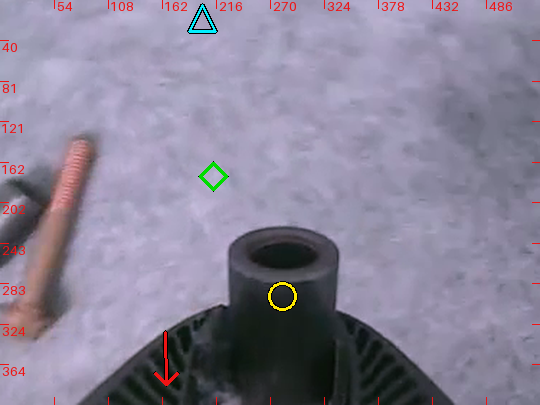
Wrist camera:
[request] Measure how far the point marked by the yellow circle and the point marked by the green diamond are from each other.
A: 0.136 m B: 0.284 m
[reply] A
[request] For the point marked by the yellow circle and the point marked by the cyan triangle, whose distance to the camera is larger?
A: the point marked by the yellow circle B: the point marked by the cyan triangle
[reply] B
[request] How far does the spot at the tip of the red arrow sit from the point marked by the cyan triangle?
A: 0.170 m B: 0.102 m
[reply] A
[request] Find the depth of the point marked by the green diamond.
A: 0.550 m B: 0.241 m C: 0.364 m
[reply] B
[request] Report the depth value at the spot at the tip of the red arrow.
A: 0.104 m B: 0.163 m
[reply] A
